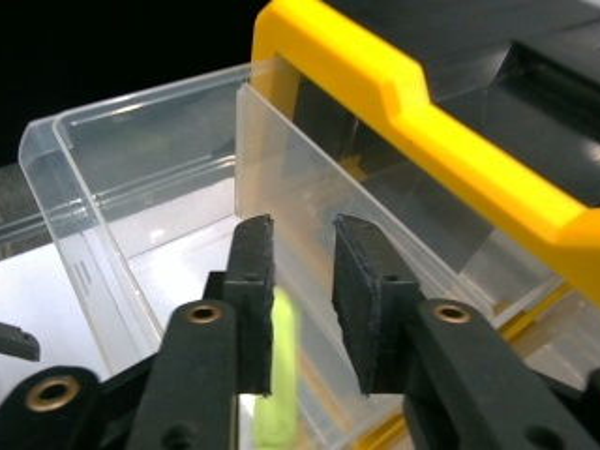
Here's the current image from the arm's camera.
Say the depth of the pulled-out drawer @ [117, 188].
15.1cm.
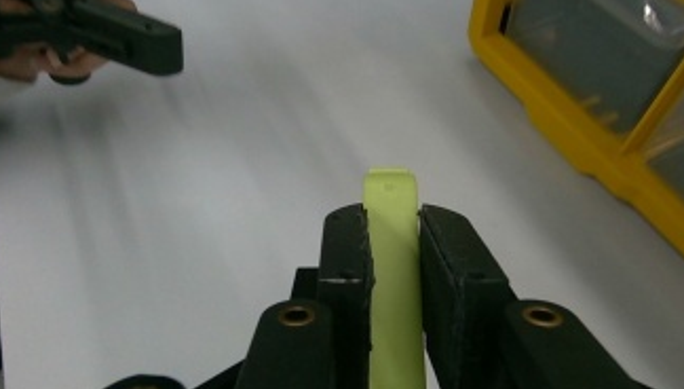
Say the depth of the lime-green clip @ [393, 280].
8.6cm.
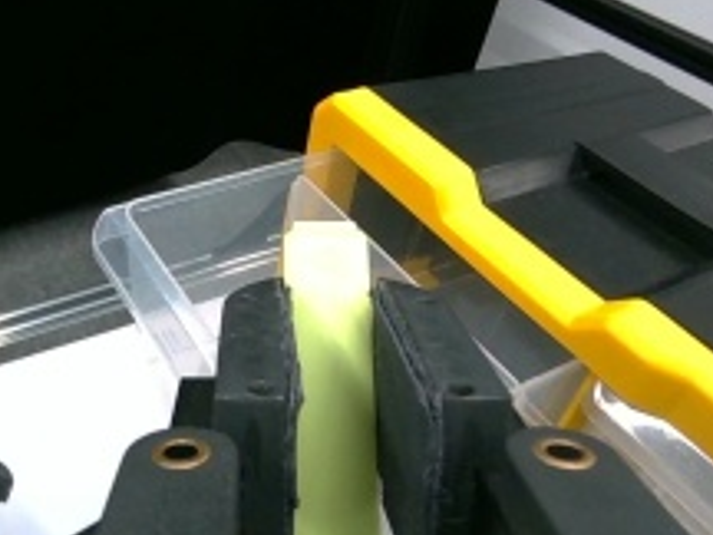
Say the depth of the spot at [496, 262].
21.9cm.
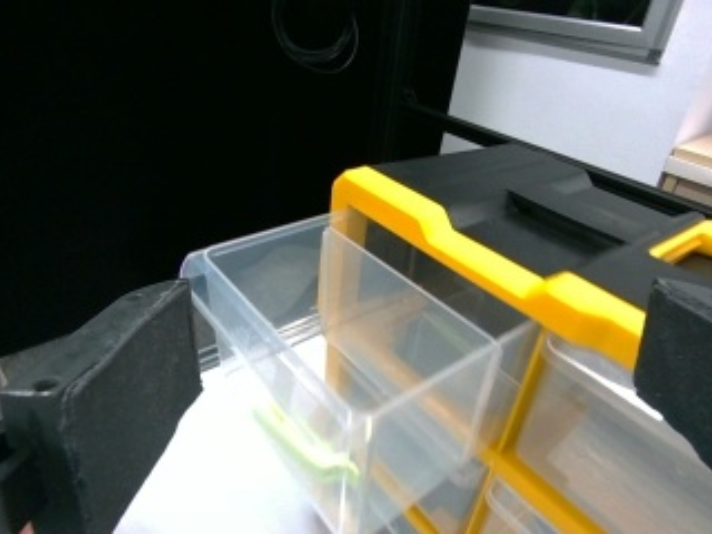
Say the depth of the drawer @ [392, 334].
24.0cm.
